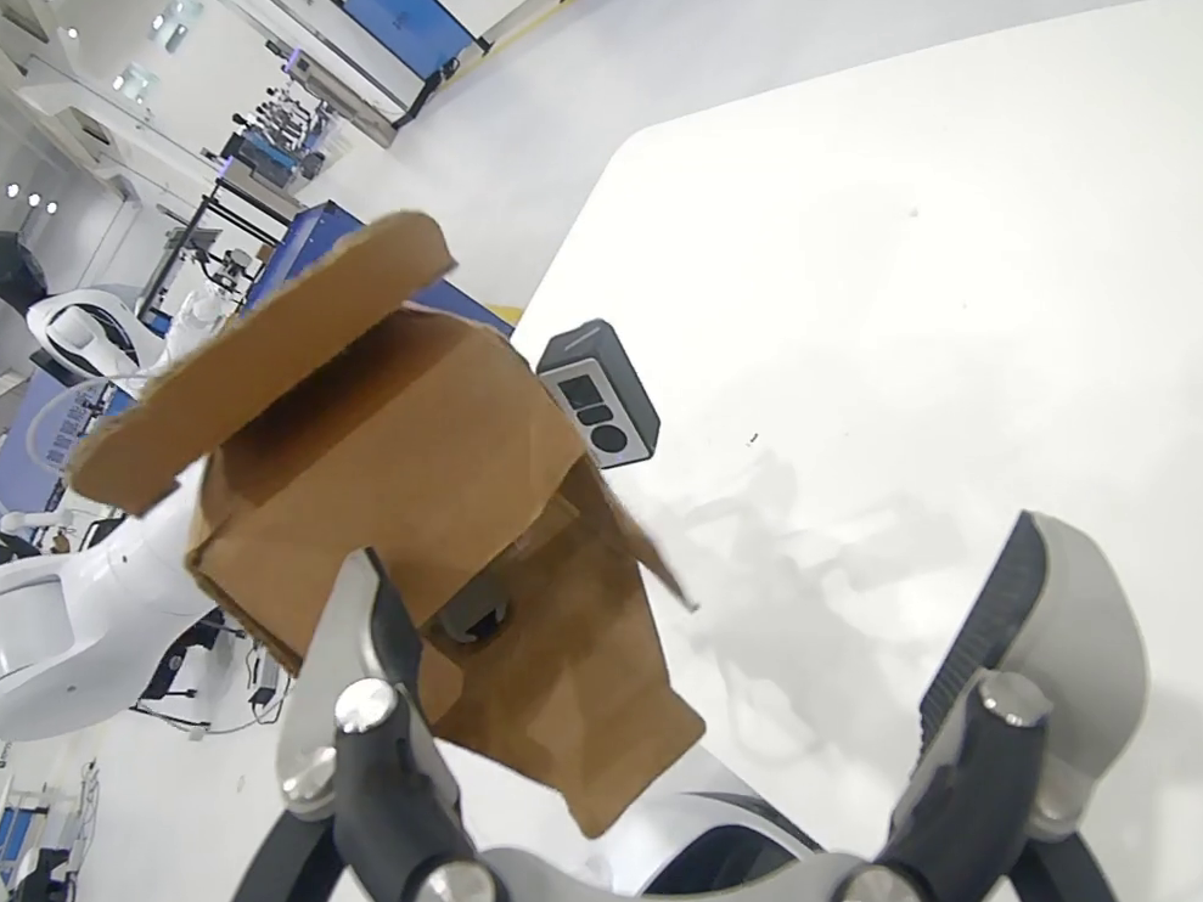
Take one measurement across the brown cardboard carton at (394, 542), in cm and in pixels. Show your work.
True size ≈ 12.9 cm
Edges: (234, 327), (606, 827)
Size in pixels = √((606 − 234)² + (827 − 327)²) = 623 px
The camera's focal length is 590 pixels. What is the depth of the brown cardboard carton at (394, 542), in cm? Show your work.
Depth = focal length × true size / size in pixels = 590 × 12.9 / 623 = 12.2 cm
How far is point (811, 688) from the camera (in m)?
0.346
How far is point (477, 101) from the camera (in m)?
4.660
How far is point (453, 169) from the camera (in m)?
4.284
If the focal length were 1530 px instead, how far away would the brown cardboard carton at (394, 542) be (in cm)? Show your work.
Depth = focal length × true size / size in pixels = 1530 × 12.9 / 623 = 31.7 cm
